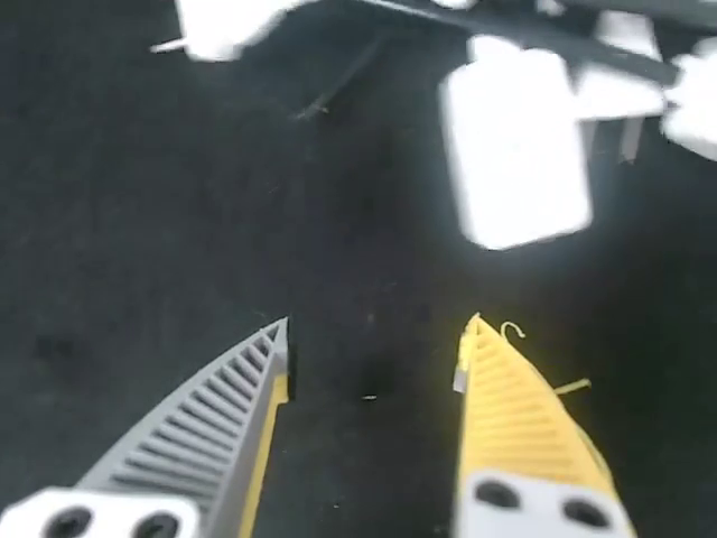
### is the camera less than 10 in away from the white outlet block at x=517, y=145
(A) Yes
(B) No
(A)

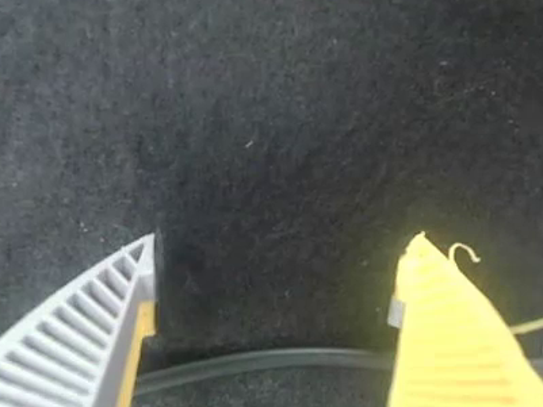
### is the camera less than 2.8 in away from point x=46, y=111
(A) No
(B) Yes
(A)

